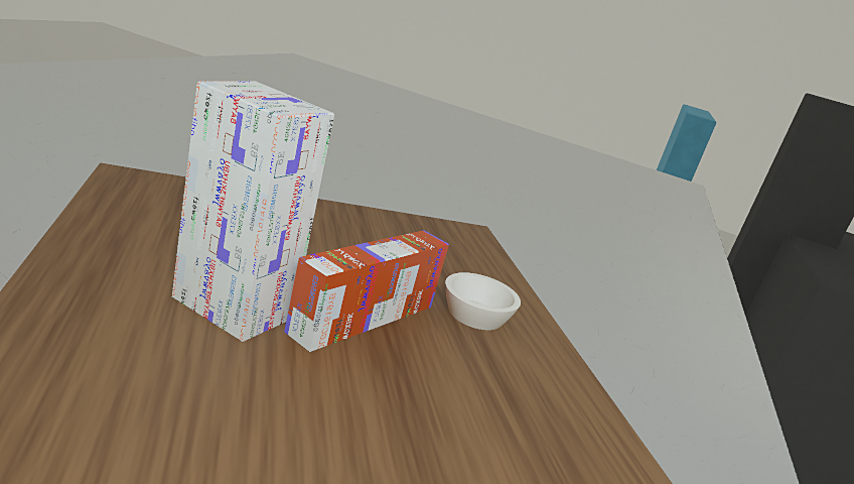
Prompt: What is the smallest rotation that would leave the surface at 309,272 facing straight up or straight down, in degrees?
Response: 89

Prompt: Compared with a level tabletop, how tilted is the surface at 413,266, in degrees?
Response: 90

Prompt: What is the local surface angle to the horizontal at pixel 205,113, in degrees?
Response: 90

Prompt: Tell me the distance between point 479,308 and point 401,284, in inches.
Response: 2.2

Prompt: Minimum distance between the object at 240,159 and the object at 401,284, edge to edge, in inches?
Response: 0.3

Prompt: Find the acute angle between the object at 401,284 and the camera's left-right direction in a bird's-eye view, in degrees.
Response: 50

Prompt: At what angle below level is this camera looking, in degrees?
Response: 22

